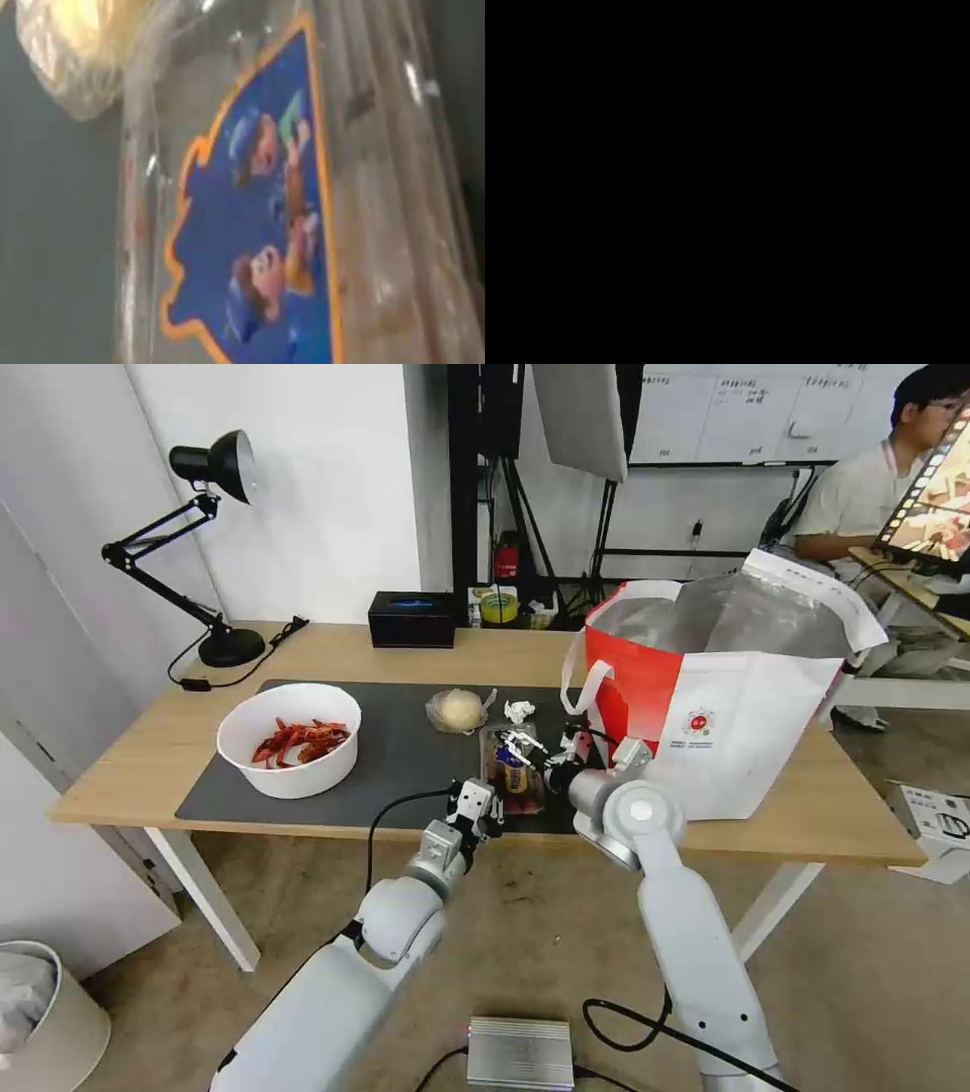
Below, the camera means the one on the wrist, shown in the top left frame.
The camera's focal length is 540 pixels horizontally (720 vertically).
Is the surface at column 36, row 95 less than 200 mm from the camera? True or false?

False

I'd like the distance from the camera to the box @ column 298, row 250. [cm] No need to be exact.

12 cm

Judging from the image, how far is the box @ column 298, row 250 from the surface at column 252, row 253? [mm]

13 mm

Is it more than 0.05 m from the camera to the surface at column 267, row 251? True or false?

True

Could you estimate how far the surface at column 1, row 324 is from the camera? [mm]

294 mm

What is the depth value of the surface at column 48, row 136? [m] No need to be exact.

0.31 m

